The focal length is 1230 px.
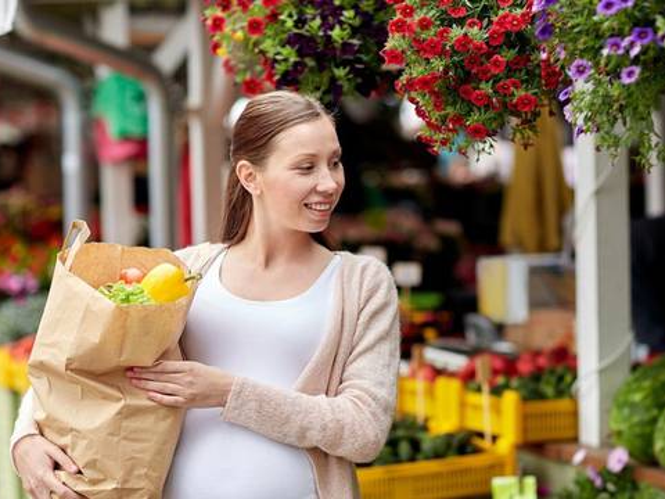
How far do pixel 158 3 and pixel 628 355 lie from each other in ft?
17.2

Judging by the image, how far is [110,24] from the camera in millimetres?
8260

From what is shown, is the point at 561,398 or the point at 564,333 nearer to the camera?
the point at 561,398

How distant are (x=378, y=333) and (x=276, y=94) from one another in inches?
22.1

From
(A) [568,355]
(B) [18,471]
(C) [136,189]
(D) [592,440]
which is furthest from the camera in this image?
(C) [136,189]

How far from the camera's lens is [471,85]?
8.07 feet

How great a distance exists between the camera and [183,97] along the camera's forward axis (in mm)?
8231

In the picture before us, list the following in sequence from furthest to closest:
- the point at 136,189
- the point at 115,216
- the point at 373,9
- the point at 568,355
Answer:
the point at 136,189 > the point at 115,216 > the point at 568,355 > the point at 373,9

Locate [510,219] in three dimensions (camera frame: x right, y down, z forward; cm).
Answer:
(126, -21, 871)

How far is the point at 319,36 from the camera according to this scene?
3.13 metres

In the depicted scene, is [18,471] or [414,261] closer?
[18,471]

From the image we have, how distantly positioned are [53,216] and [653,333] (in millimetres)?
7009

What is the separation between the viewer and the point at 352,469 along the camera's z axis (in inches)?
106

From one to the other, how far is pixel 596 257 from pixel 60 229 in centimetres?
802

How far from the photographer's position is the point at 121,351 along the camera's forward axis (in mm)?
2380

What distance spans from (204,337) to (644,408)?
5.71 ft

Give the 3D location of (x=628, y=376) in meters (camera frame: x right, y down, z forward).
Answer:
(0.99, 0.43, 4.12)

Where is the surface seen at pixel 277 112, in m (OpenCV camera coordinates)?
(-0.12, -0.29, 2.63)

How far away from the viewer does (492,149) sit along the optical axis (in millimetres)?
2555

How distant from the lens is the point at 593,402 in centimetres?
412

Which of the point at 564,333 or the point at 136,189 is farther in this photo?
the point at 136,189

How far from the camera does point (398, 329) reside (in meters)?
2.71

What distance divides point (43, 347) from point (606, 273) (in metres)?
2.17
